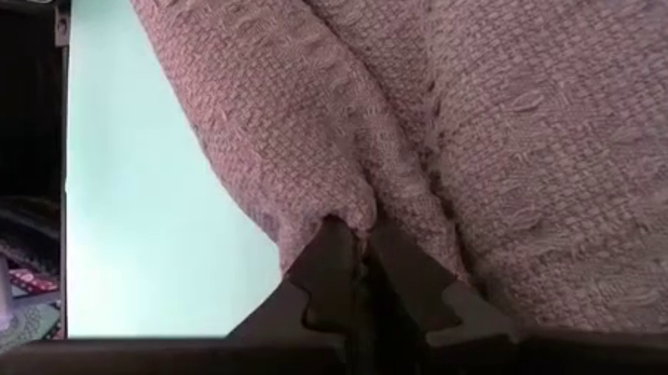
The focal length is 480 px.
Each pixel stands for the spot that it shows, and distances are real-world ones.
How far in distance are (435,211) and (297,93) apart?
0.139 feet

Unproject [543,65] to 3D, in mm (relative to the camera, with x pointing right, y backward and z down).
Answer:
(42, -99, -25)

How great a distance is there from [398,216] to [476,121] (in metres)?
0.03

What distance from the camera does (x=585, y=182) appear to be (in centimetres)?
9.5

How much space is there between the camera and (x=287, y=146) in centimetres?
11.0

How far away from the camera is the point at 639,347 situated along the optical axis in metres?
0.04

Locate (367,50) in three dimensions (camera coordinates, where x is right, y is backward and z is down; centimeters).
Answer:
(0.9, -12.5, -3.6)

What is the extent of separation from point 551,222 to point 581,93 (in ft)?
0.09

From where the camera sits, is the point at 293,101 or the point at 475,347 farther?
the point at 293,101

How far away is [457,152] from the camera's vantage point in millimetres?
110

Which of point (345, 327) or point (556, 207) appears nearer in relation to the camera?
point (345, 327)

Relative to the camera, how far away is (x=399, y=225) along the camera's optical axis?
110 millimetres

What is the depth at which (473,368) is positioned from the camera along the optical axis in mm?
52

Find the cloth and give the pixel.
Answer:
[450, 67]

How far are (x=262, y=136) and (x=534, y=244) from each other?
0.206 ft

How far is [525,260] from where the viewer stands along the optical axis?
4.00 inches

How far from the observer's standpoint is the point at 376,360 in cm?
8.7
